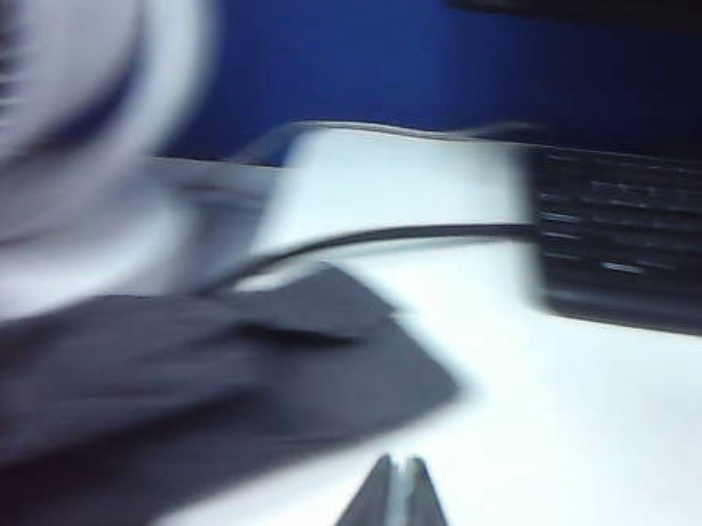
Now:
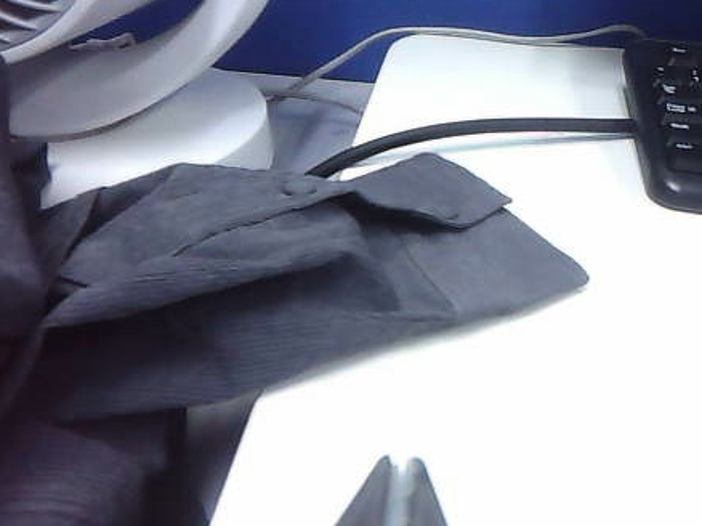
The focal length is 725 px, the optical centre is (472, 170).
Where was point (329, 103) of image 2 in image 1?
[239, 193]
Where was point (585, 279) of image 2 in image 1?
[466, 389]
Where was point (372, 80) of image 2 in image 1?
[279, 164]
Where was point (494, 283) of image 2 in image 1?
[382, 396]
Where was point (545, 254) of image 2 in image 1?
[431, 364]
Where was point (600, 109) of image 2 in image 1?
[493, 209]
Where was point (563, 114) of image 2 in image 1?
[459, 215]
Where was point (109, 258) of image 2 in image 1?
[20, 399]
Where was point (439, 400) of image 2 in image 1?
[326, 516]
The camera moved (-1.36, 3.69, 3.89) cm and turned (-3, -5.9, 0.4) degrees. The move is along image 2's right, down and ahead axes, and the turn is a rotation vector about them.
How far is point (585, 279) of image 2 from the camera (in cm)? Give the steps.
Same point in image 1: (466, 389)
Lens distortion: small
Without the rotation = (466, 389) rotated by (3, 5.9, -0.4) degrees = (542, 349)
Shift in y = 349 - 279 = 70 px
Pixels from centre = 349 - 170 = 179 px
Depth = (focal length * move down - pixels from centre * move ahead) / shift = (725 * 3.69 - 179 * 3.89) / 70 = (2675.25 - 696.31) / 70 = 1978.94 / 70 = 28.3 cm
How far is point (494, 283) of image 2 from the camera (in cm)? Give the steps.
Same point in image 1: (382, 396)
Lens distortion: small
Without the rotation = (382, 396) rotated by (3, 5.9, -0.4) degrees = (459, 354)
Shift in y = 354 - 283 = 71 px
Pixels from centre = 354 - 170 = 184 px
Depth = (focal length * move down - pixels from centre * move ahead) / shift = (725 * 3.69 - 184 * 3.89) / 71 = (2675.25 - 715.76) / 71 = 1959.49 / 71 = 27.6 cm
